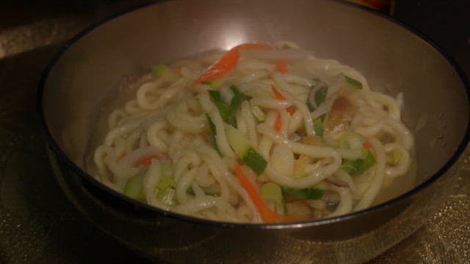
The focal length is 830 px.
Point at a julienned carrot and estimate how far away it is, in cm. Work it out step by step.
Location: (227, 61)
Edge pixels: (193, 83), (264, 43)
Apparent span = √((264 − 193)² + (83 − 43)²) = 81 px
True span ≈ 4.2 cm
Depth = focal length × true span ÷ apparent span = 830 × 4.2 ÷ 81 = 43.0 cm
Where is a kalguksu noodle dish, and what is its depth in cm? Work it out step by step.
Location: (257, 138)
Edge pixels: (105, 138), (411, 138)
Apparent span = 411 − 105 = 306 px
True span ≈ 14.2 cm
Depth = focal length × true span ÷ apparent span = 830 × 14.2 ÷ 306 = 38.5 cm
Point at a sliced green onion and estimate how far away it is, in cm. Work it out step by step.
Location: (359, 163)
Edge pixels: (341, 169), (374, 158)
Apparent span = √((374 − 341)² + (169 − 158)²) = 35 px
True span ≈ 1.6 cm
Depth = focal length × true span ÷ apparent span = 830 × 1.6 ÷ 35 = 37.9 cm
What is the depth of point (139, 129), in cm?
40.1
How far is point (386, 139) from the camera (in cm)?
40.7
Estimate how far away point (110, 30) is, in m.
0.423
